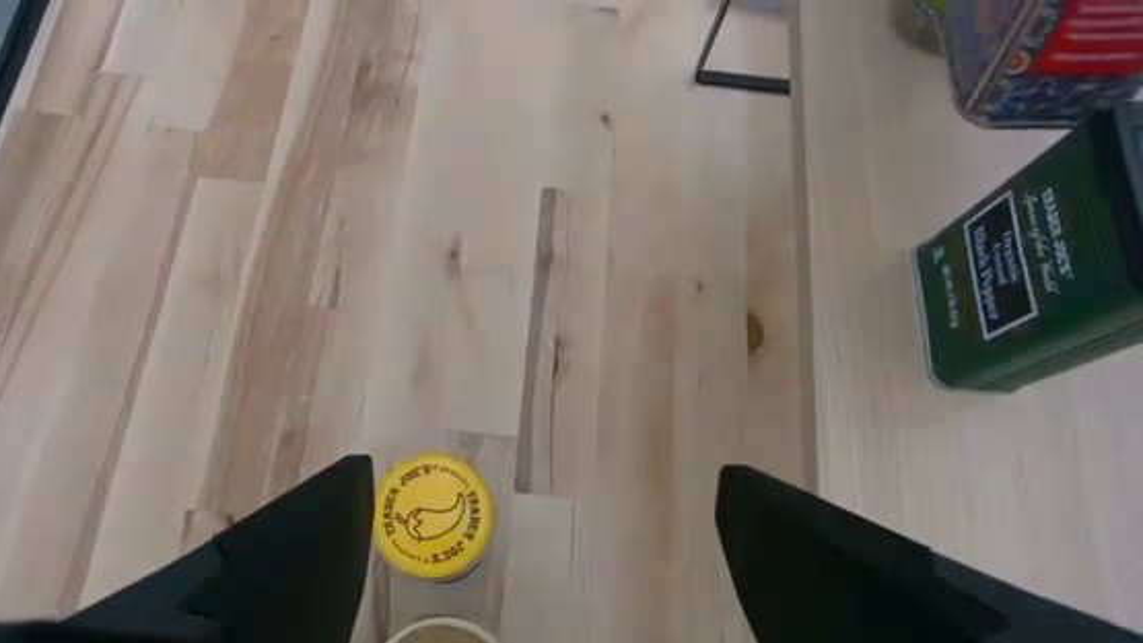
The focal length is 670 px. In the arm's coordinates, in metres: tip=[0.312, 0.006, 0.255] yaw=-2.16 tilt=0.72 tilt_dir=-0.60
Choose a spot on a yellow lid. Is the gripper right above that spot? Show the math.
Yellow lid: pixel (433, 514)
Spot straight below the gripper: (507, 584)
Offset right in the picture ≈ -0.031 m
Offset up in the picture ≈ 0.020 m
Picture right, in the arm's axes = (cos(yaw), sin(yaw)) = (cos(-2.16), sin(-2.16)) = (-0.556, -0.831)
Picture up, in the arm's axes = (-sin(yaw), cos(yaw)) = (0.831, -0.556)
Move = offset right * picture right + offset up * picture up = -0.031 * (-0.556, -0.831) + 0.020 * (0.831, -0.556) = (0.034, 0.015) m
Target = tip + move = (0.312, 0.006) + (0.034, 0.015) = (0.346, 0.021) m
Length of the move = sqrt(0.034^2 + 0.015^2) = 0.037 m
Lined up (within 0.02 m)? 0.037 >= 0.02, so no
